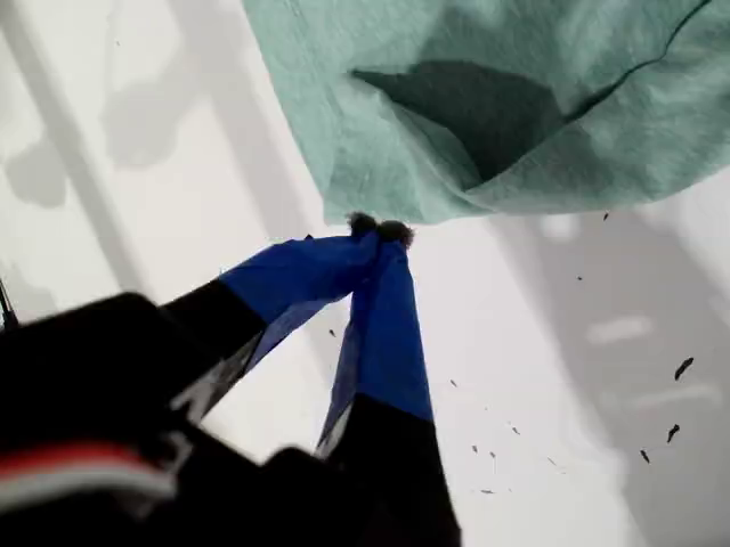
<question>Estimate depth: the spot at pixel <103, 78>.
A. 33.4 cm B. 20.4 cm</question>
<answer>A</answer>
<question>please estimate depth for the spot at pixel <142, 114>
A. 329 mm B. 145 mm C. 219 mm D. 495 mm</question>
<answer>A</answer>
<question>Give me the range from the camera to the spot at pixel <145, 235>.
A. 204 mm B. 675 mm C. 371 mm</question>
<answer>C</answer>
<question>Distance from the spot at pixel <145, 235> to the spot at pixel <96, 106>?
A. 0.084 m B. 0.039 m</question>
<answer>A</answer>
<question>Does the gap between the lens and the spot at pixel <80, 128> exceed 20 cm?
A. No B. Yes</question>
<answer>B</answer>
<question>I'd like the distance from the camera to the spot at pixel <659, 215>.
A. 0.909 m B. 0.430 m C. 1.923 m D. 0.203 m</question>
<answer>D</answer>
